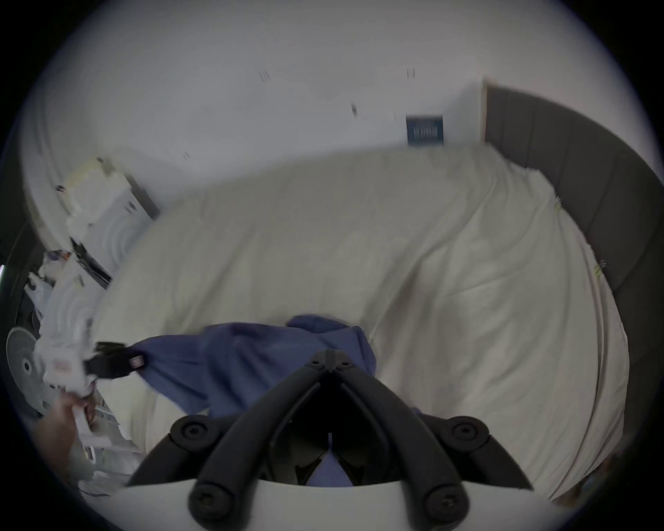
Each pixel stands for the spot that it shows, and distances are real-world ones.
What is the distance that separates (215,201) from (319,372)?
875mm

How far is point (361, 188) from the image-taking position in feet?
1.577

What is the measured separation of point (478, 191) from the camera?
0.356m

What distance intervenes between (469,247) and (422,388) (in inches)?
9.14

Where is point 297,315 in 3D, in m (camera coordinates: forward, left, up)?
(0.292, 0.054, -0.076)

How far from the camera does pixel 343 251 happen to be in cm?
34.9

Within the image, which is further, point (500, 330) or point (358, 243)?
point (358, 243)

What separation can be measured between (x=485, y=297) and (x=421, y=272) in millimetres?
106

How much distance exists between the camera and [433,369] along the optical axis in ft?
0.647

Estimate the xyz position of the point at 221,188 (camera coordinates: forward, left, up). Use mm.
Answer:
(828, 550, 384)

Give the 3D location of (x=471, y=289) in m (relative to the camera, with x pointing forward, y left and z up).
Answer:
(0.239, -0.202, -0.034)

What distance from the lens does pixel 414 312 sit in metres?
0.247

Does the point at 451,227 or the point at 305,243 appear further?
the point at 305,243

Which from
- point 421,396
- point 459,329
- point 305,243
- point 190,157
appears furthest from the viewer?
point 190,157

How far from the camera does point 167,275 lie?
1.538 ft

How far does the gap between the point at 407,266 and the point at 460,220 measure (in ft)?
0.511

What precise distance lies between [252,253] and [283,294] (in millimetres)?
151

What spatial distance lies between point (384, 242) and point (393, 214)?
8.3 cm

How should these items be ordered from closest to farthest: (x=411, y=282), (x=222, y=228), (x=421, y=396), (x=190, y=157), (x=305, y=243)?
(x=421, y=396) → (x=411, y=282) → (x=305, y=243) → (x=222, y=228) → (x=190, y=157)

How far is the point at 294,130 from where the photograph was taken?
2.472ft

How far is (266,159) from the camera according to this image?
2.862ft

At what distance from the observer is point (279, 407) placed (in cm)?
5.5

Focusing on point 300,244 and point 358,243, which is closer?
point 358,243
